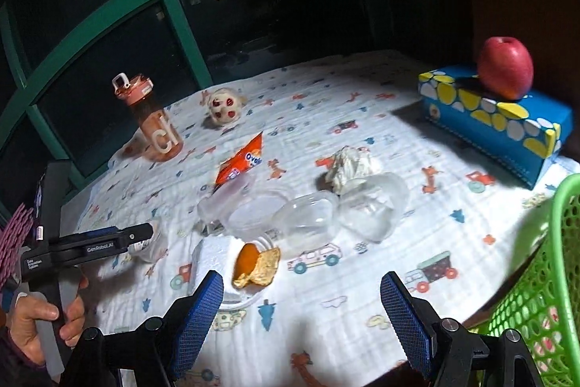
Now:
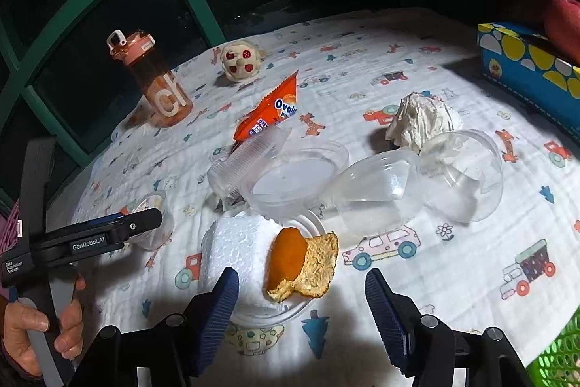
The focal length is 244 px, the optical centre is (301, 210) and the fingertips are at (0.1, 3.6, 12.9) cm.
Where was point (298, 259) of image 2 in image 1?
[253, 261]
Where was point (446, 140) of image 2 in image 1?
[366, 182]
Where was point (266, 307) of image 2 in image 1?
[233, 293]
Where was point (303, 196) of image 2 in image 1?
[261, 223]
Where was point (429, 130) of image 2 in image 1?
[353, 175]
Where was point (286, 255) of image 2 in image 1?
[246, 259]
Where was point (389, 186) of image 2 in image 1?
[315, 216]
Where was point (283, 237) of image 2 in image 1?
[245, 248]
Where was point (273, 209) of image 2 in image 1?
[242, 232]
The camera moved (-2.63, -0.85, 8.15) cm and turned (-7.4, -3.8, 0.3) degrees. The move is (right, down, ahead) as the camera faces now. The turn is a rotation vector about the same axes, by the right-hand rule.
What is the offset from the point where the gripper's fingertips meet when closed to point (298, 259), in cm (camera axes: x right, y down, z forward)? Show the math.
Match in image 1: (253, 261)
Lens distortion: small
Without the rotation = (253, 261) rotated by (7.4, 3.8, -0.3) degrees = (271, 229)
Shift in y = 229 − 259 = -30 px
Pixels from centre = 229 − 210 = 19 px
Depth = (focal length × move down − pixels from centre × move ahead) ÷ shift = (244 × (-0.85) − 19 × 8.15) ÷ (-30) = (-207.4 − 154.85) ÷ (-30) = -362.25 ÷ (-30) = 12.1 cm
Right of the camera = (x − centre x) × depth ÷ focal length = (298 − 301) × 12.1 ÷ 244 = -0.1 cm
Down from the camera = (y − centre y) × depth ÷ focal length = (259 − 210) × 12.1 ÷ 244 = 2.4 cm
From the fingertips = (right, down, depth) − fingertips = (-0.1, 2.4, 12.1) − (0.1, 3.6, 12.9) = (-0.2, -1.2, -0.8) cm
Between the fingers? maybe
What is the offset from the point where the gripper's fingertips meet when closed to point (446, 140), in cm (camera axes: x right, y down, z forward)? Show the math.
Match in image 1: (366, 182)
Lens distortion: too large to triangulate
Depth by eye ≈ 15.7 cm
Right of the camera ≈ 11.1 cm
Down from the camera ≈ -5.3 cm
From the fingertips = (right, down, depth) − fingertips = (11.1, -5.3, 15.7) − (0.1, 3.6, 12.9) = (11.0, -8.9, 2.8) cm
Between the fingers? no
